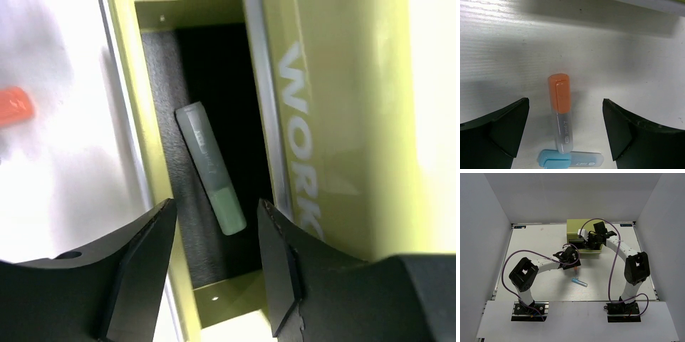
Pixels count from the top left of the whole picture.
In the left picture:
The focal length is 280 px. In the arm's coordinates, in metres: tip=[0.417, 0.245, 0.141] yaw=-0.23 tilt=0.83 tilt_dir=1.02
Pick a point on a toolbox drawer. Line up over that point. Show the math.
Toolbox drawer: at (235, 71)
Where the gripper would land: (184, 181)
Offset right in the image ≈ 0.042 m
Offset up in the image ≈ 0.093 m
Image right, in the arm's axes = (cos(yaw), sin(yaw)) = (cos(-0.23), sin(-0.23)) = (0.974, -0.228)
Image up, in the arm's axes = (-sin(yaw), cos(yaw)) = (0.228, 0.974)
Move = offset right * image right + offset up * image up = 0.042 * (0.974, -0.228) + 0.093 * (0.228, 0.974) = (0.062, 0.081) m
Target = tip + move = (0.417, 0.245) + (0.062, 0.081) = (0.479, 0.326) m
Distance to move = sqrt(0.062^2 + 0.081^2) = 0.102 m
Lined up already (within 0.02 m)? 0.102 >= 0.02, so no
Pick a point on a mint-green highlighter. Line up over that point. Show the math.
Mint-green highlighter: at (211, 167)
Where the gripper would land: (184, 181)
Offset right in the image ≈ 0.018 m
Offset up in the image ≈ 0.014 m
Image right, in the arm's axes = (cos(yaw), sin(yaw)) = (cos(-0.23), sin(-0.23)) = (0.974, -0.228)
Image up, in the arm's axes = (-sin(yaw), cos(yaw)) = (0.228, 0.974)
Move = offset right * image right + offset up * image up = 0.018 * (0.974, -0.228) + 0.014 * (0.228, 0.974) = (0.021, 0.010) m
Target = tip + move = (0.417, 0.245) + (0.021, 0.010) = (0.438, 0.255) m
Distance to move = sqrt(0.021^2 + 0.010^2) = 0.023 m
Lined up already (within 0.02 m)? 0.023 >= 0.02, so no
